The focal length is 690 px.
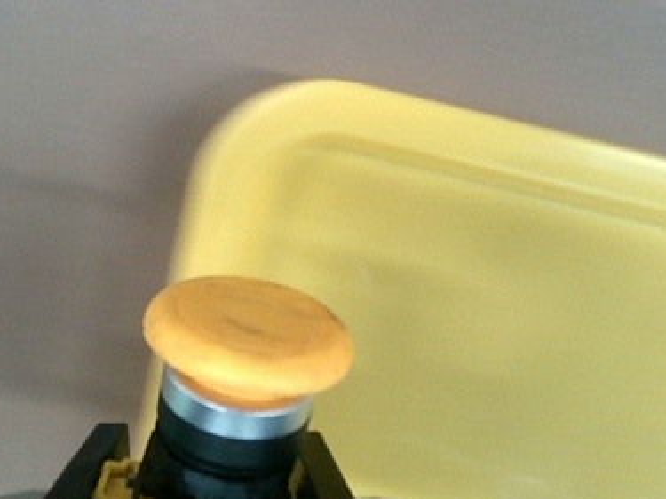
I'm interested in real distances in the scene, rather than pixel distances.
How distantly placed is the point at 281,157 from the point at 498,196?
0.07m

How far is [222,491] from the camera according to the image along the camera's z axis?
12.8 cm

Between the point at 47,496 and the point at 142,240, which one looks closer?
the point at 47,496

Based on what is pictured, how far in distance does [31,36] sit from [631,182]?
7.08 inches

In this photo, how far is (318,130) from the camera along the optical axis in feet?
0.61

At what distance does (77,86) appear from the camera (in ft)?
0.67

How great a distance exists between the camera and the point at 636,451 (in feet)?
0.85

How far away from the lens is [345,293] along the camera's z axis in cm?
23.3

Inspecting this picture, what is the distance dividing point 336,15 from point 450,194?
2.62 inches

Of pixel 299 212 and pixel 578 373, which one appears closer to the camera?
pixel 299 212

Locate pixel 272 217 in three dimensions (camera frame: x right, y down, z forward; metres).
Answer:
(-0.020, -0.010, 0.219)

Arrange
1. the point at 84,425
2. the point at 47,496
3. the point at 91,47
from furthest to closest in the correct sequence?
the point at 84,425, the point at 91,47, the point at 47,496

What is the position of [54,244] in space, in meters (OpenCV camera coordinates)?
(-0.093, -0.002, 0.221)

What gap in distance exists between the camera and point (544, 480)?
0.861 ft

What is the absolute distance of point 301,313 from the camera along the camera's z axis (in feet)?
0.45

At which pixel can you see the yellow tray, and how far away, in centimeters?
[540, 322], 24.1 centimeters

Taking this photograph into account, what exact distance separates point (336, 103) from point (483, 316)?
9.6 centimetres

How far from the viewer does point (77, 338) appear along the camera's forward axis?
0.765ft
